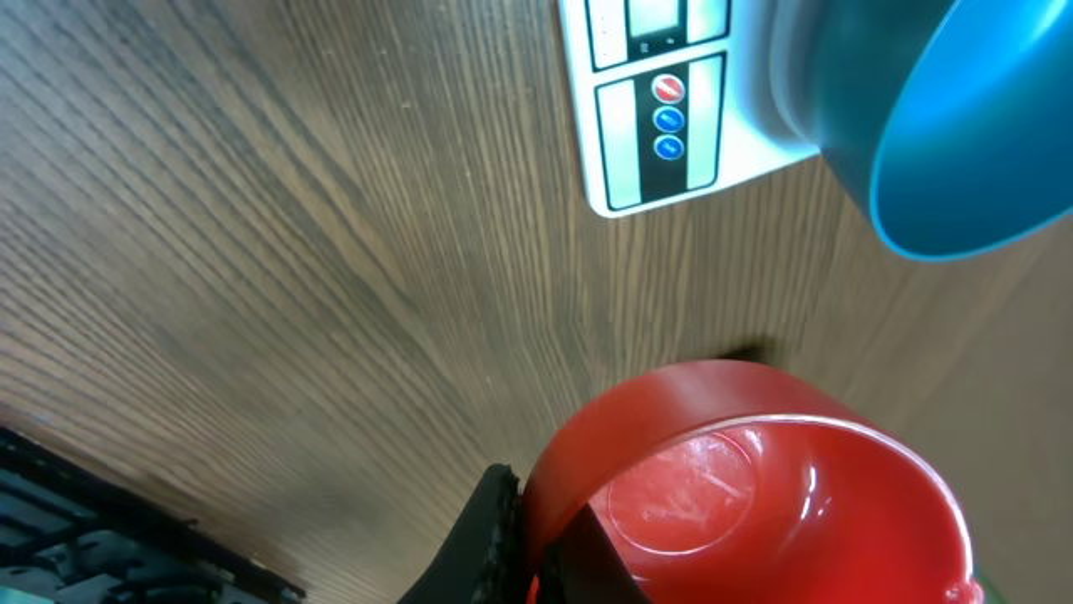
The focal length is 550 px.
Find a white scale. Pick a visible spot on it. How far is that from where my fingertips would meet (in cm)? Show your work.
Where the fingertips would meet: at (532, 496), depth ~ 9.5 cm
White scale: at (683, 133), depth ~ 24.4 cm
Ahead = object depth - fingertip depth = 24.4 - 9.5 = 14.9 cm
Right of the fingertips ~ 6.6 cm
Down from the fingertips ~ -11.0 cm
Distance = sqrt(ahead**2 + right**2 + down**2) = sqrt(14.9**2 + 6.6**2 + (-11.0)**2) = 19.7 cm
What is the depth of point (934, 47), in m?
0.227
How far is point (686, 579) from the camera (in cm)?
10.4
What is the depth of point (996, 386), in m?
0.594
